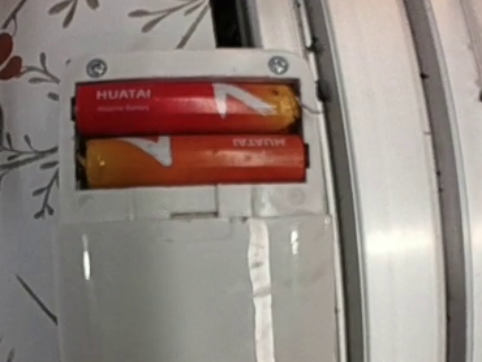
Q: If someone named the wrong side of the white remote control at pixel (197,358) for the metal rail at pixel (403,267) from the camera's view, which side would the error say: right or left?
A: Left
Q: Suppose the picture is drawn on a screen starting at its top row. Which shows up first, the white remote control at pixel (197,358) or the red battery at pixel (188,103)?
A: The red battery
Q: Of the two ends of the x-interval covering the orange battery at pixel (192,160) and the metal rail at pixel (403,267), which, left or right, is set by the orange battery at pixel (192,160)?
A: Left
Q: Trimming the picture strip by strip from its top, does the white remote control at pixel (197,358) survive longer than the metal rail at pixel (403,267)?
A: Yes
